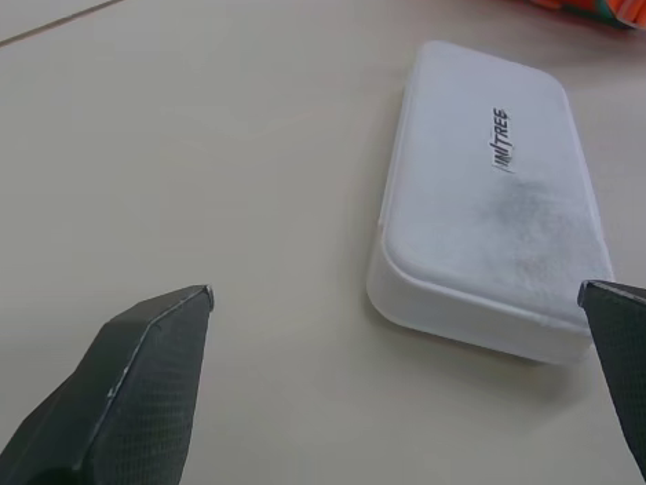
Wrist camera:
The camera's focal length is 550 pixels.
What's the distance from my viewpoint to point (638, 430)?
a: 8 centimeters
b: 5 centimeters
a
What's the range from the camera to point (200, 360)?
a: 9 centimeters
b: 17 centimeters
a
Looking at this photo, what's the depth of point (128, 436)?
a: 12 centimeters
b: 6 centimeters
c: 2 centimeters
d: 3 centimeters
b
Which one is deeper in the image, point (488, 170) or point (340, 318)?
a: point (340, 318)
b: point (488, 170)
b
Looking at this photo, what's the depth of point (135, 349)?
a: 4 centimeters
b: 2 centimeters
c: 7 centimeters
c
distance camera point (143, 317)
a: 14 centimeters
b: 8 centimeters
b
